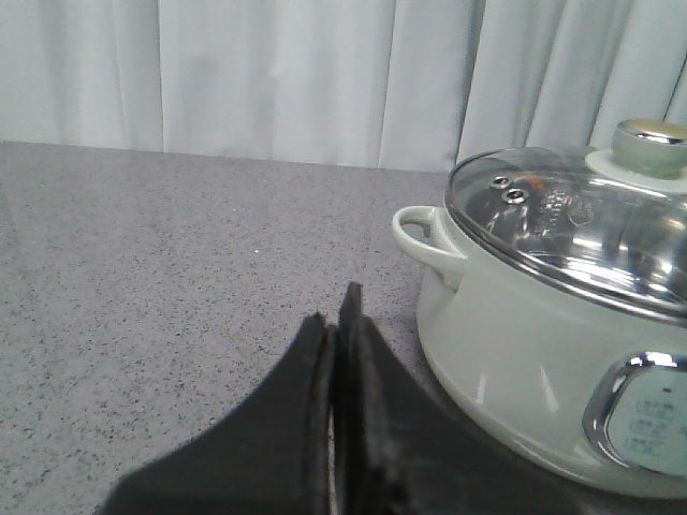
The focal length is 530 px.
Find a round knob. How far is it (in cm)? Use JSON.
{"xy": [651, 142], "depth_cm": 31.1}
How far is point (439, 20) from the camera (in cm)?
70.5
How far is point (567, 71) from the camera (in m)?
0.731
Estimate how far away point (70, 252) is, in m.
0.524
